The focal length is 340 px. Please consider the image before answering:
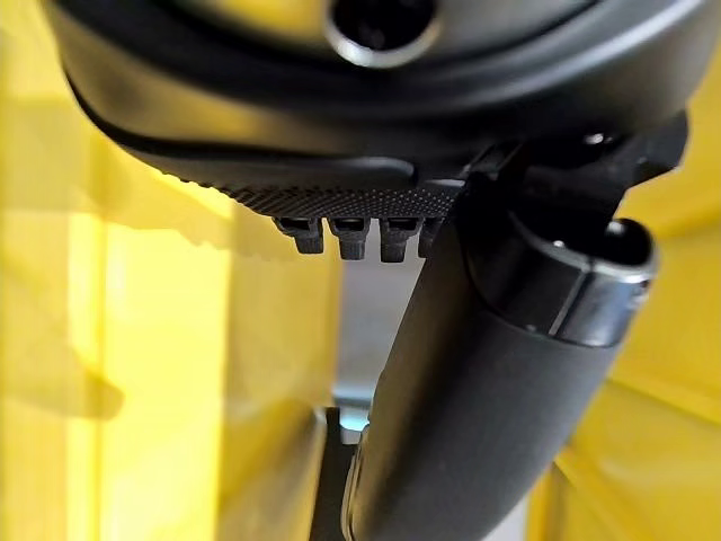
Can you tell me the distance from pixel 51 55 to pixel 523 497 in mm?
209

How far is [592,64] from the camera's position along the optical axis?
4.5 cm

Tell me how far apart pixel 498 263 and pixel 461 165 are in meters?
0.019

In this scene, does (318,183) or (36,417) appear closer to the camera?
(318,183)

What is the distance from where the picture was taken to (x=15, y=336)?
11.9cm

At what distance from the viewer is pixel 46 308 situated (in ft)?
0.416

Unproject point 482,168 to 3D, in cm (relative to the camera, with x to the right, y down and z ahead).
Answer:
(2.0, -2.2, 6.4)

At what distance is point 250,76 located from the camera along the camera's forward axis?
5.0cm

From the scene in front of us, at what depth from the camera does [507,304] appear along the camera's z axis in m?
0.067

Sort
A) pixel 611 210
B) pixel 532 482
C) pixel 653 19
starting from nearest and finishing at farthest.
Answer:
pixel 653 19 < pixel 611 210 < pixel 532 482

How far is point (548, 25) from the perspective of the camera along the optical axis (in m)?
0.043

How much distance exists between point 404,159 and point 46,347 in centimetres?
15.4

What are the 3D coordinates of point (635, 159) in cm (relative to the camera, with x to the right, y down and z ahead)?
(4.4, -2.2, 5.8)

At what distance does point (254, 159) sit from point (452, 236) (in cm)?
4.2

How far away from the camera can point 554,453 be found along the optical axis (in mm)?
87

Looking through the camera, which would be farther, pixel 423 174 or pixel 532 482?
pixel 532 482

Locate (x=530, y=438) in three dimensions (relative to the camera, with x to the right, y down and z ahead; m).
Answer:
(0.037, 0.037, 0.083)

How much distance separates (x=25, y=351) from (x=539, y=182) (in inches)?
6.85

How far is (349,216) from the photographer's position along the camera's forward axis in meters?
0.108

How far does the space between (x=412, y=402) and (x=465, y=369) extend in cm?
2.0

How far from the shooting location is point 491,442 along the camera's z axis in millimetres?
86

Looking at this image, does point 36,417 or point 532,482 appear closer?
point 532,482

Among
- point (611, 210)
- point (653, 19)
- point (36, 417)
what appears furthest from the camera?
point (36, 417)
